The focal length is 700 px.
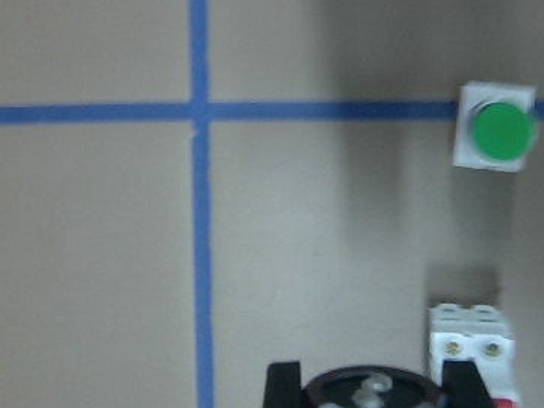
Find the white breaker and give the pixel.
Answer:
[473,355]

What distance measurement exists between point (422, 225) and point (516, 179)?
50 mm

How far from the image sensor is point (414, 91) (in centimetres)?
32.9

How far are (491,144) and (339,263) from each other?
0.10 metres

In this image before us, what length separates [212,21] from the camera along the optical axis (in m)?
0.34

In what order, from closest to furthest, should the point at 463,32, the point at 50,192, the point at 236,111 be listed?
the point at 463,32 → the point at 236,111 → the point at 50,192

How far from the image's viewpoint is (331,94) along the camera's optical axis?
33.7 centimetres

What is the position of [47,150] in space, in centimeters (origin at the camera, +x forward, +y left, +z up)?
(36.6, 11.5, 2.8)

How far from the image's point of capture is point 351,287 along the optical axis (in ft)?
1.15

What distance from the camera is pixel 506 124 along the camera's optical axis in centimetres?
29.6

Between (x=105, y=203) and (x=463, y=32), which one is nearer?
(x=463, y=32)

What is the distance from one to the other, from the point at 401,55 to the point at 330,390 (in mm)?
211

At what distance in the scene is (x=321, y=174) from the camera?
34.4 centimetres

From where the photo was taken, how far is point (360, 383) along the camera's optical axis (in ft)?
0.52

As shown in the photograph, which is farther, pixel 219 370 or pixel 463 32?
pixel 219 370

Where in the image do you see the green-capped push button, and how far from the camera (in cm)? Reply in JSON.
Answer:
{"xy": [499, 132], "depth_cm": 29.7}

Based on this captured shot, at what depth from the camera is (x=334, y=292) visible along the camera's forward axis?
35.3 centimetres

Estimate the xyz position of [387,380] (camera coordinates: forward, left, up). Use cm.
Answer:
(15.7, -2.6, -3.9)

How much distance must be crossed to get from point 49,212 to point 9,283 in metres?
0.04
